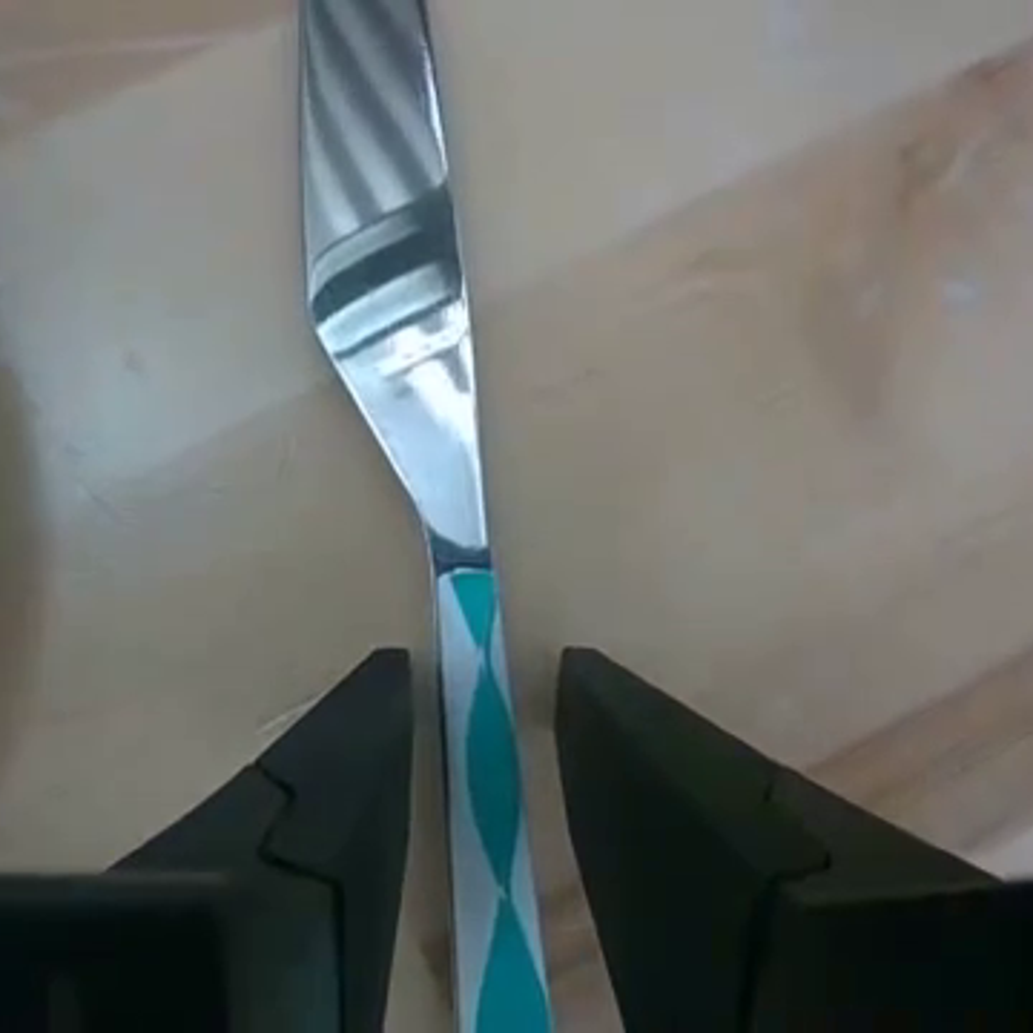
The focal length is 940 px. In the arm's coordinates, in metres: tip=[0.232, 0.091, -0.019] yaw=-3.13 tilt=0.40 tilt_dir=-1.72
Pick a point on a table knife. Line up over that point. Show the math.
Table knife: pixel (406, 317)
Spot straight below the gripper: (486, 681)
Offset right in the picture: about -0.010 m
Offset up in the picture: about 0.042 m
Picture right, in the arm's axes = (cos(yaw), sin(yaw)) = (cos(-3.13), sin(-3.13)) = (-1.000, -0.012)
Picture up, in the arm's axes = (-sin(yaw), cos(yaw)) = (0.012, -1.000)
Move = offset right * picture right + offset up * picture up = -0.010 * (-1.000, -0.012) + 0.042 * (0.012, -1.000) = (0.011, -0.042) m
Target = tip + move = (0.232, 0.091) + (0.011, -0.042) = (0.243, 0.049) m
Distance to move = sqrt(0.011^2 + (-0.042)^2) = 0.043 m
Lined up to begin with (within 0.02 m)? 0.043 >= 0.02, so no
